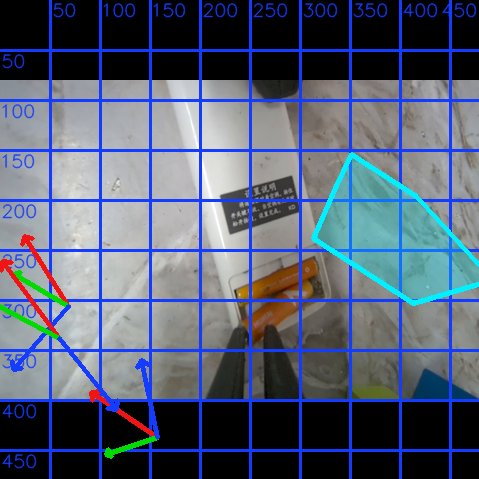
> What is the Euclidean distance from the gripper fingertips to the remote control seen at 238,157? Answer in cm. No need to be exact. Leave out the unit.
7
